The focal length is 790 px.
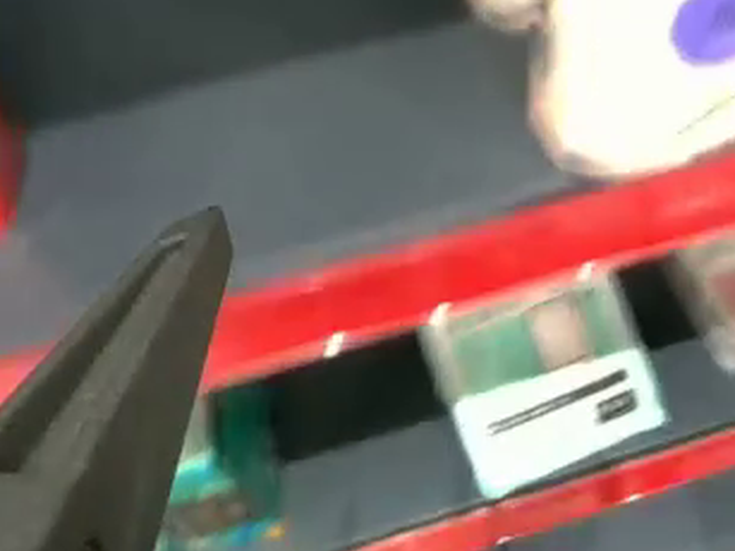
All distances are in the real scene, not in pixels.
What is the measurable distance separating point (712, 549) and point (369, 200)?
0.901m

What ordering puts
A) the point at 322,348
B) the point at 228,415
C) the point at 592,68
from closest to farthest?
the point at 592,68, the point at 322,348, the point at 228,415

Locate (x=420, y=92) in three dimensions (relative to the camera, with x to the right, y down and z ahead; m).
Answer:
(0.028, -0.093, 0.402)

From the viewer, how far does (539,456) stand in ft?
2.147

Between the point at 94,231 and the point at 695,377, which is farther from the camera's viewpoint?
the point at 695,377

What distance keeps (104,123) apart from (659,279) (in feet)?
1.808

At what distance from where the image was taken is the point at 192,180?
0.391 m

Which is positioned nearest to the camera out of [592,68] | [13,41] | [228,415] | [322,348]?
[592,68]

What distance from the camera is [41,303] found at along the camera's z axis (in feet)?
1.186

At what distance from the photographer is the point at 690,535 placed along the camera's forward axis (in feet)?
3.380

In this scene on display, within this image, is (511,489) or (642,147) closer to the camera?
(642,147)

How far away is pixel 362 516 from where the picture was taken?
0.679 m

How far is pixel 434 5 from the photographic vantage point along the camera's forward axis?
1.435 feet

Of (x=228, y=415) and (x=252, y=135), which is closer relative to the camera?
(x=252, y=135)

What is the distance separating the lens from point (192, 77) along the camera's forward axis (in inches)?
17.11

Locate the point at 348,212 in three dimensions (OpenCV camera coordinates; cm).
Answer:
(-0.7, -2.9, 36.2)

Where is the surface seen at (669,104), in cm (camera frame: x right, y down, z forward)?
(12.7, -7.2, 31.7)

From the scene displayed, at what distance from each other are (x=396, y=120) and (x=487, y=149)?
50mm

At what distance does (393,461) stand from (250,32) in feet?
1.331

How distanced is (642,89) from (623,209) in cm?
6.6

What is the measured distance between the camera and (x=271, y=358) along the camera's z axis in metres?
0.368

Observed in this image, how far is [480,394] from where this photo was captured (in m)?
0.658

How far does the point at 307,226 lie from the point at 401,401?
404mm
